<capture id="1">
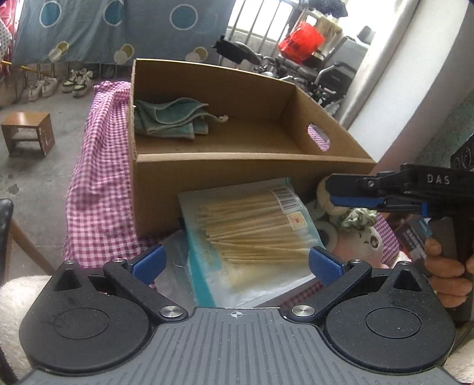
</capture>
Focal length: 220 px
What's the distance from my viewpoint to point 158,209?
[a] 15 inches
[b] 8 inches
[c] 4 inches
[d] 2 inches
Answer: [b] 8 inches
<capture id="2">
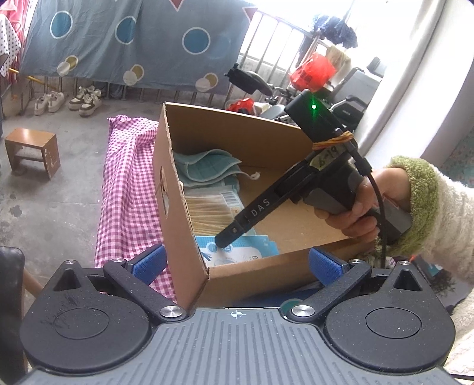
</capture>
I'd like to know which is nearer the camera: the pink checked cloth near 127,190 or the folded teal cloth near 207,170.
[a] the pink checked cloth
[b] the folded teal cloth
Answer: [a] the pink checked cloth
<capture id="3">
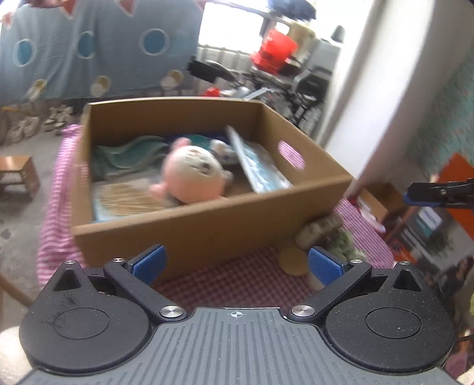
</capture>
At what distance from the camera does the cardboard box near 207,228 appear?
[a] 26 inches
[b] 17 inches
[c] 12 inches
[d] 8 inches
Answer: [d] 8 inches
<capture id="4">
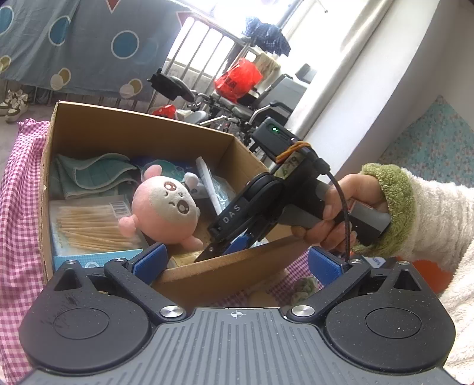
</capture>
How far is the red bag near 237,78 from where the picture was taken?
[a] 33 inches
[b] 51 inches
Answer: [b] 51 inches
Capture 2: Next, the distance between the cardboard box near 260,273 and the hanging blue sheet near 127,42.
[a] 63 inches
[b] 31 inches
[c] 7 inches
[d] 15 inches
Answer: [a] 63 inches
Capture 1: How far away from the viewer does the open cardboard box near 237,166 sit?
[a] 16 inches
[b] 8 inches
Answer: [b] 8 inches
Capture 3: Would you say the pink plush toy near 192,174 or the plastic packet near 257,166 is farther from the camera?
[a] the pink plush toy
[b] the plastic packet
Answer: [b] the plastic packet
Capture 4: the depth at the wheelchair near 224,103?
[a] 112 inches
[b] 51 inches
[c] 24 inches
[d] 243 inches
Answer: [b] 51 inches
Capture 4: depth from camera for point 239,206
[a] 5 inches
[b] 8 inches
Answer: [b] 8 inches
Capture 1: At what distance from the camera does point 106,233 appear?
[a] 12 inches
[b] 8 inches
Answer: [b] 8 inches
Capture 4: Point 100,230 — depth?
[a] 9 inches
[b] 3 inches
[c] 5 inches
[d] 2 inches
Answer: [a] 9 inches
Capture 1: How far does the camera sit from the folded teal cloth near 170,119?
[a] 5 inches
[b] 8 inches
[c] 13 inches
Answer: [c] 13 inches
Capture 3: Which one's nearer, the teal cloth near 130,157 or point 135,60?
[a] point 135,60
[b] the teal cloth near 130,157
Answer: [b] the teal cloth near 130,157
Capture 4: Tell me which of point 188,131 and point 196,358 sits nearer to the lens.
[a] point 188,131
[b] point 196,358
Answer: [b] point 196,358
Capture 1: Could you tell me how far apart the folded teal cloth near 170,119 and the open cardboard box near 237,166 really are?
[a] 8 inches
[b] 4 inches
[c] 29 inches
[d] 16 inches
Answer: [a] 8 inches
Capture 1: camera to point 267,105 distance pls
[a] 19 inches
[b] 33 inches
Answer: [a] 19 inches
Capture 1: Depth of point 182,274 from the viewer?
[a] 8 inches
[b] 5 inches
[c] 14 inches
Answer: [a] 8 inches
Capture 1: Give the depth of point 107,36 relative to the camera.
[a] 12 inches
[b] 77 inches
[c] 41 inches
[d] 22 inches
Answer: [c] 41 inches
